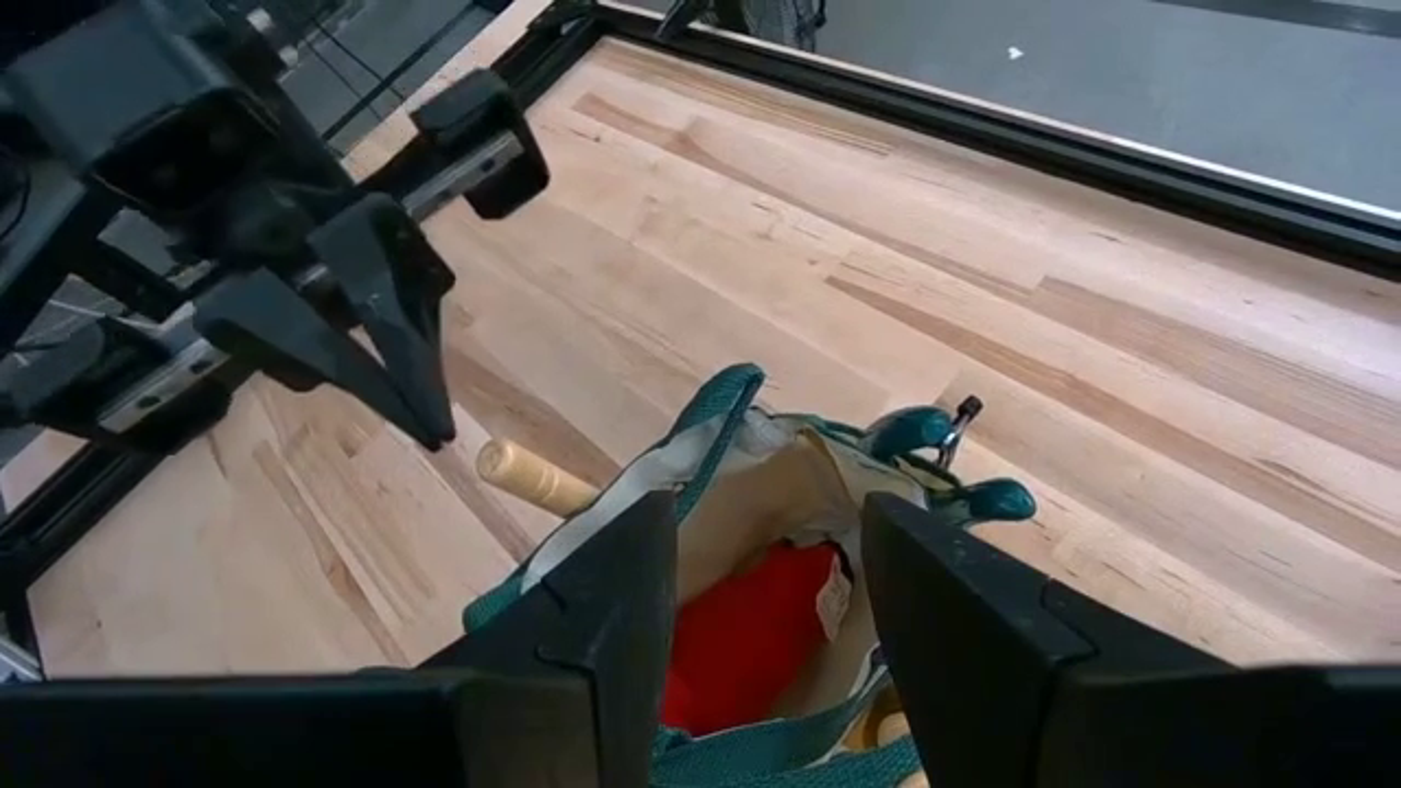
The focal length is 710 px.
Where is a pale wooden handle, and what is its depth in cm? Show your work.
Pixel: (517, 471)
Endpoints: (481, 453), (584, 505)
Size in pixels = sqrt((584 - 481)**2 + (505 - 453)**2) = 115 px
Real size ~ 4.6 cm
Depth = focal length * real size / size in pixels = 710 * 4.6 / 115 = 28.4 cm
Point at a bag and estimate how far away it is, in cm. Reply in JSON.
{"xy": [771, 473], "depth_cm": 28.3}
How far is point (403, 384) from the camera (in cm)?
22.9
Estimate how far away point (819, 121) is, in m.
0.552
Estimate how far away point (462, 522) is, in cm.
47.7
